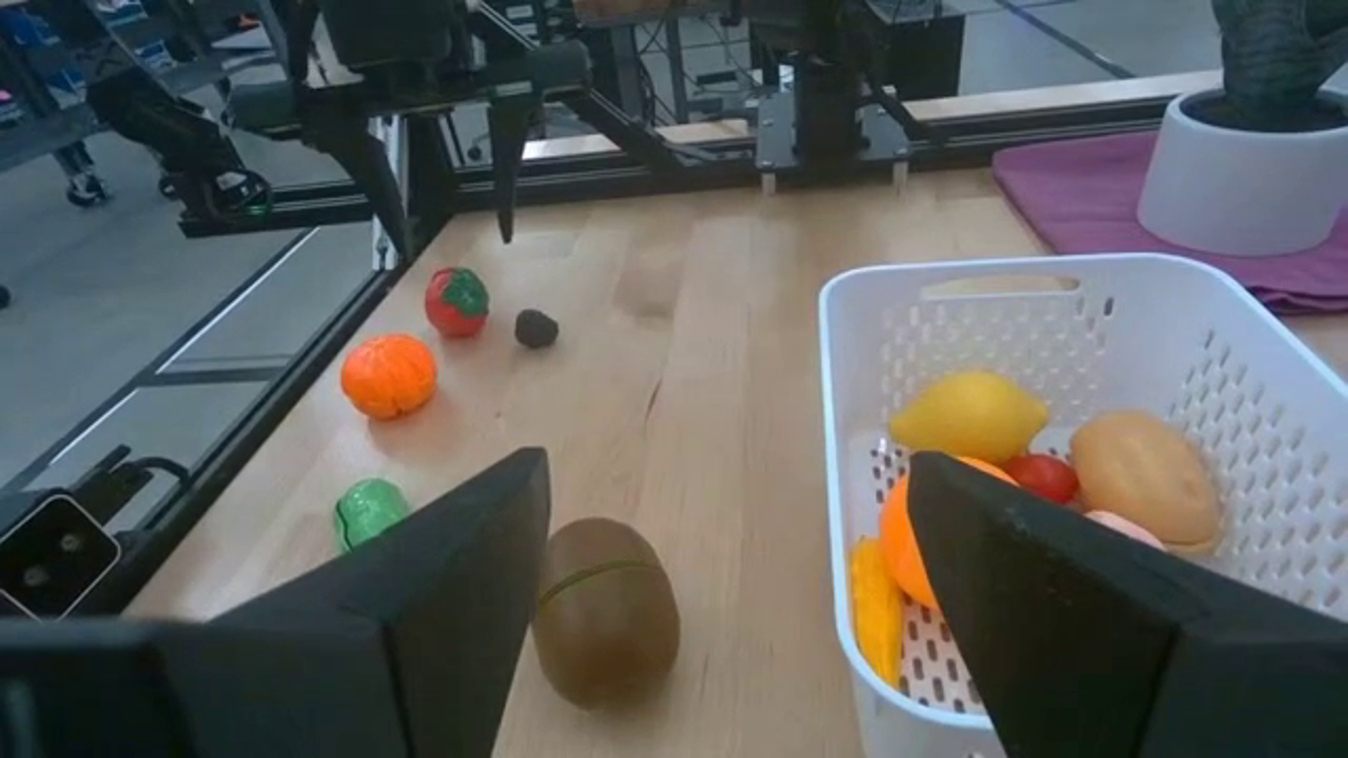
Query: Where is the container near (1117, 329) relative to the toy tomato near (456, 291) in the image, left or right? Return JSON.
Result: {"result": "right"}
Query: Seen from the camera, does the toy tomato near (456, 291) appear closer or farther than the container near (1117, 329)? Return JSON.
Result: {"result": "farther"}
Query: Does the toy tomato near (456, 291) exceed the width that fits between gripper fingers opened to 70 mm? Return JSON.
Result: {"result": false}
